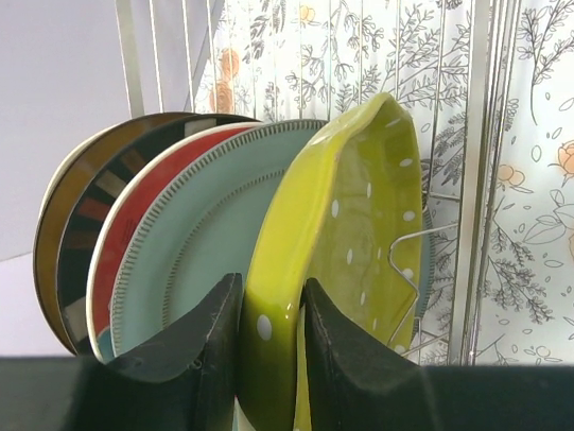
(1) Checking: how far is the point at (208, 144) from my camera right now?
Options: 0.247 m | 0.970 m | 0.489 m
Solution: 0.247 m
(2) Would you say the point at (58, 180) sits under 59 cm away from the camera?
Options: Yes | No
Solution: Yes
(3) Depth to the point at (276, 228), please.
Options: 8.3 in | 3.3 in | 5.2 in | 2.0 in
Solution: 5.2 in
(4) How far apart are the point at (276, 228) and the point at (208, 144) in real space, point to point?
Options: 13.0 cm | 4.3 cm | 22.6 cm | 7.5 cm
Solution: 13.0 cm
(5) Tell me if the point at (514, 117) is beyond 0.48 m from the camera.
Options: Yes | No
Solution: No
